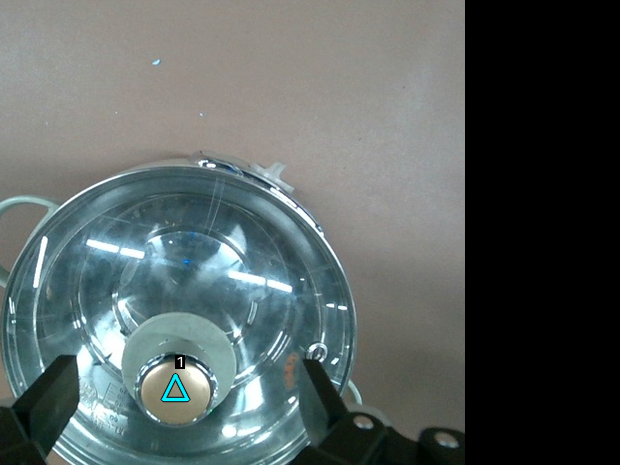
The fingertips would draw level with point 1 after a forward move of 1.3 inches.
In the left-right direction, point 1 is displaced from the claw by 0.4 inches left.
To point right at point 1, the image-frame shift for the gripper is down.
